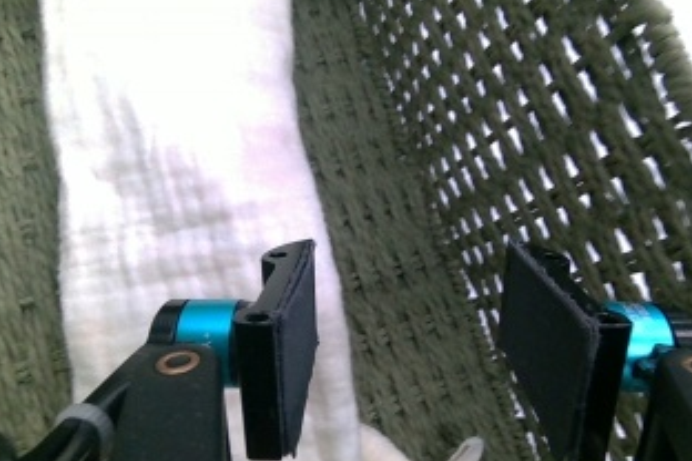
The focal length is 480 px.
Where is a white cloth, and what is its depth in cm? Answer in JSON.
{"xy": [189, 196], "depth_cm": 15.5}
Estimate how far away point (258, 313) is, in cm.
7.6
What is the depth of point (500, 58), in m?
0.151
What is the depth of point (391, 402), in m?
0.179
